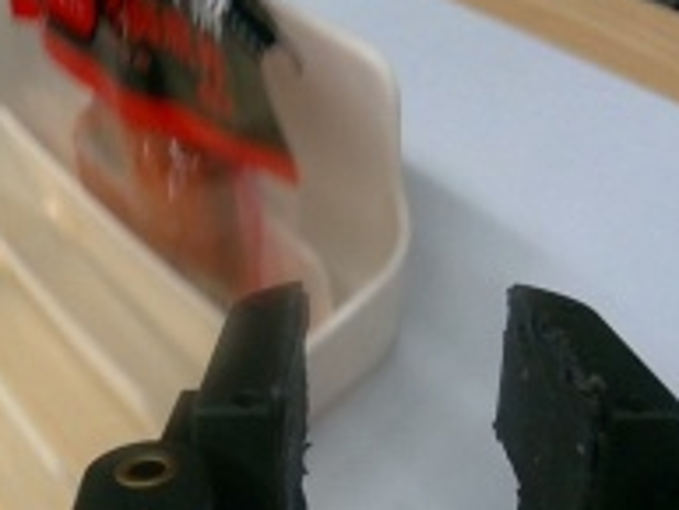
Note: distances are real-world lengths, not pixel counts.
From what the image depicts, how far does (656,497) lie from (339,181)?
0.523ft

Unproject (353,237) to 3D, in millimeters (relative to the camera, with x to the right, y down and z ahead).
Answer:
(4, -5, 226)

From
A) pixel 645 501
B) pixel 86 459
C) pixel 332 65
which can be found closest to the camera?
pixel 645 501

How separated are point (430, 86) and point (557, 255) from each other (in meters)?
0.100

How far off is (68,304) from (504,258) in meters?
0.150

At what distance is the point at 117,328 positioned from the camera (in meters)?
0.253

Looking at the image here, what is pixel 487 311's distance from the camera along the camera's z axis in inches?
9.82

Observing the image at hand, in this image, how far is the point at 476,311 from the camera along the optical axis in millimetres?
250

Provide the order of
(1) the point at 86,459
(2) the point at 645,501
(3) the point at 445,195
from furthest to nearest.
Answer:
(3) the point at 445,195 → (1) the point at 86,459 → (2) the point at 645,501

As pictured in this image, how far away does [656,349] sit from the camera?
23.4 centimetres

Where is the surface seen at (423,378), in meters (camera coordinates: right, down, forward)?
(0.026, 0.038, 0.236)

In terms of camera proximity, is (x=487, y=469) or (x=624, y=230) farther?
(x=624, y=230)

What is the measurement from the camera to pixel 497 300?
25.2cm

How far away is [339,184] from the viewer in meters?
0.224

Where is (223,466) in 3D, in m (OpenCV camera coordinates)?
(-0.011, 0.021, 0.073)

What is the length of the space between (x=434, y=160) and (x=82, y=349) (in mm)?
146

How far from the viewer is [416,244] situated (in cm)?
27.0

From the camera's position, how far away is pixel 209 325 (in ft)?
0.802

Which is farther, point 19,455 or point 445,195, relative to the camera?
point 445,195

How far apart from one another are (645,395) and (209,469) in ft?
0.143

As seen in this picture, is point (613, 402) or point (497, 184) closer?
point (613, 402)

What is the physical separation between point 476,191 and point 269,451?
0.222 meters

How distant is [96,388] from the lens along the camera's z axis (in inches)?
9.51
